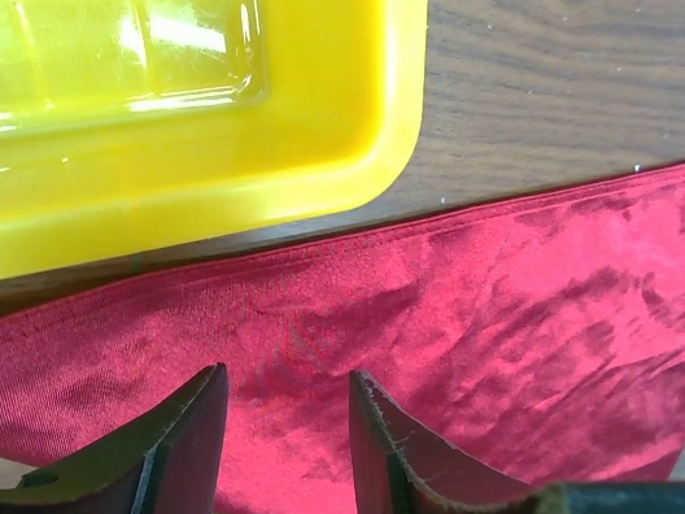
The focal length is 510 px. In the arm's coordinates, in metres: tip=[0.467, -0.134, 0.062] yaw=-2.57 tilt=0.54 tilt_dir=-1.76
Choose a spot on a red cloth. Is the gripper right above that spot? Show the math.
Red cloth: pixel (544, 327)
Going straight down, the gripper lands at: (243, 309)
Gap right in the picture ≈ 0.160 m
Gap up in the picture ≈ -0.043 m
Picture right, in the arm's axes = (cos(yaw), sin(yaw)) = (cos(-2.57), sin(-2.57)) = (-0.841, -0.541)
Picture up, in the arm's axes = (-sin(yaw), cos(yaw)) = (0.541, -0.841)
Move = gap right * picture right + gap up * picture up = 0.160 * (-0.841, -0.541) + (-0.043) * (0.541, -0.841) = (-0.158, -0.050) m
Goal = tip + move = (0.467, -0.134) + (-0.158, -0.050) = (0.309, -0.184) m
Distance to move = sqrt((-0.158)^2 + (-0.050)^2) = 0.166 m
Lined up (within 0.02 m)? 0.166 >= 0.02, so no
